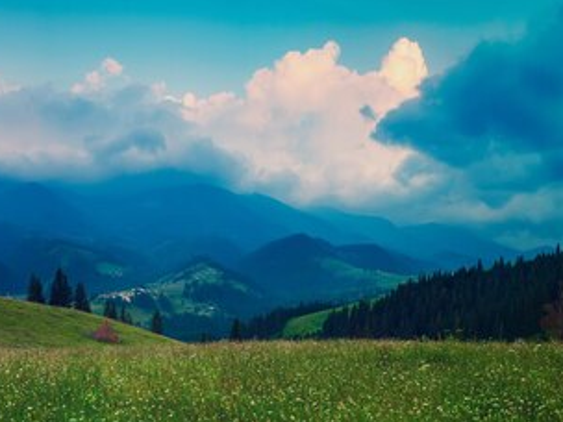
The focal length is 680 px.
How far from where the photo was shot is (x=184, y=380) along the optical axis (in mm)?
15622

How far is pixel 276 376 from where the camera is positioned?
16273mm

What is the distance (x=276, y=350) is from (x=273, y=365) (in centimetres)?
331

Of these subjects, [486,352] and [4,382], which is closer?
[4,382]

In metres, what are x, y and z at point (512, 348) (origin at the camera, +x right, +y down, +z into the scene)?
(6.31, 3.89, 20.12)

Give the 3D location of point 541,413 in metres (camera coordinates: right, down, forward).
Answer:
(4.10, 3.28, 11.62)

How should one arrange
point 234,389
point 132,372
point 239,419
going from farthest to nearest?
point 132,372
point 234,389
point 239,419

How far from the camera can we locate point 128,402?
43.2 ft

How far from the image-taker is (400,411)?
38.1 ft

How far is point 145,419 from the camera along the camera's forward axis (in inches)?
463

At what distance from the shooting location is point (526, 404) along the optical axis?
12.7 m

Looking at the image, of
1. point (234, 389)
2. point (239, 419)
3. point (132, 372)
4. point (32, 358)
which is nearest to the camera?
point (239, 419)

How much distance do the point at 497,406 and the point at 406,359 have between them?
692cm

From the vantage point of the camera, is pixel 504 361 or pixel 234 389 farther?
pixel 504 361

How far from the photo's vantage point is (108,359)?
66.0ft

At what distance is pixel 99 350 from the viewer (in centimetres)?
2503

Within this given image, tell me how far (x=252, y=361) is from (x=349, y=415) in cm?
749

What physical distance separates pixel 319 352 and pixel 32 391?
9.01 meters

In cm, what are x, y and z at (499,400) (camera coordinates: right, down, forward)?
(377, 338, 1268)

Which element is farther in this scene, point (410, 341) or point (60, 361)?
point (410, 341)

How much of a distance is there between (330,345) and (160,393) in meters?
10.1

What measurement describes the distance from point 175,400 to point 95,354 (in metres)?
10.3

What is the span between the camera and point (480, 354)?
62.6 feet
